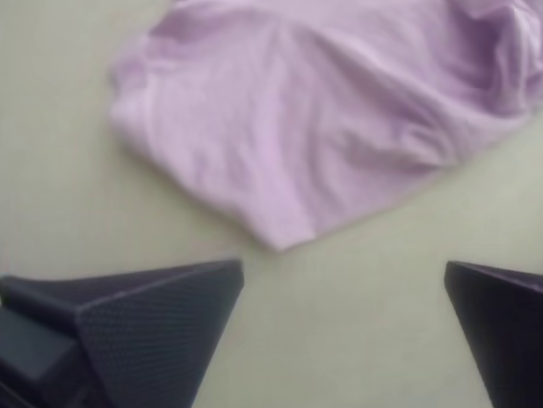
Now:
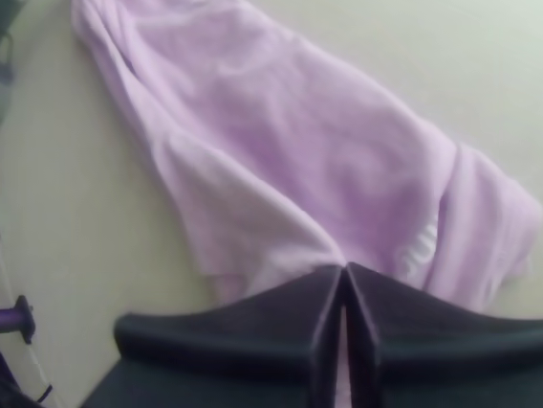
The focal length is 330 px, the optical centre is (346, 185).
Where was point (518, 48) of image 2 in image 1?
out of view
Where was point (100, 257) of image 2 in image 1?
[77, 129]
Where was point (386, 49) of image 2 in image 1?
out of view
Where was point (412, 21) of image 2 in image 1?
out of view
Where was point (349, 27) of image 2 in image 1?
out of view
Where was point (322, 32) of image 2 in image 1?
out of view
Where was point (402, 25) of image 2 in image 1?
out of view
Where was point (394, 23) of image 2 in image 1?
out of view
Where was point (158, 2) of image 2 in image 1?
out of view
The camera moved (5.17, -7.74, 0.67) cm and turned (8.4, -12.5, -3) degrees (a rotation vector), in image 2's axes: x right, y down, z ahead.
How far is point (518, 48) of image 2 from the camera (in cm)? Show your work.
Match in image 1: out of view, so can't triangulate
Depth by eye ≈ 18.0 cm
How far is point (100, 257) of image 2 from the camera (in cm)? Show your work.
Match in image 1: (77, 129)
Lens distortion: too large to triangulate
Depth by eye ≈ 20.5 cm
